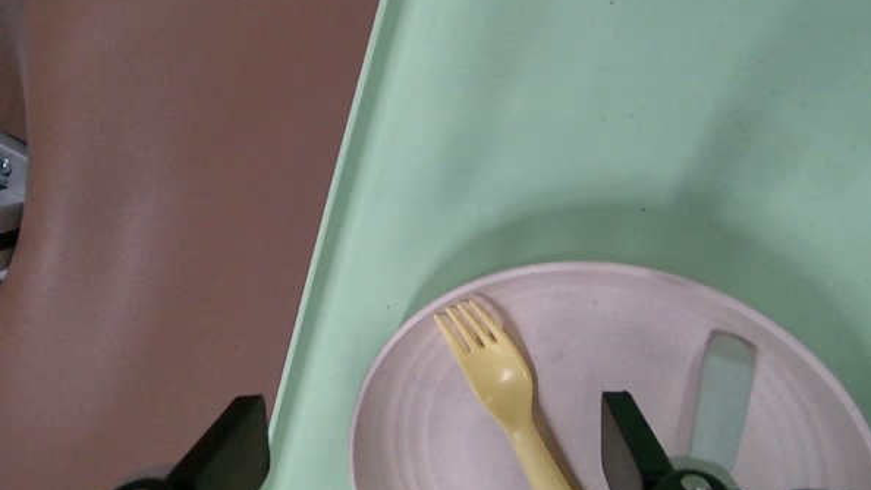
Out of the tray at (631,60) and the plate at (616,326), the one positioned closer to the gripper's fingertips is the plate.
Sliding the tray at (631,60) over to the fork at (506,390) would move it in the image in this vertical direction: down.
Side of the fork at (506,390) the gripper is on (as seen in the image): left
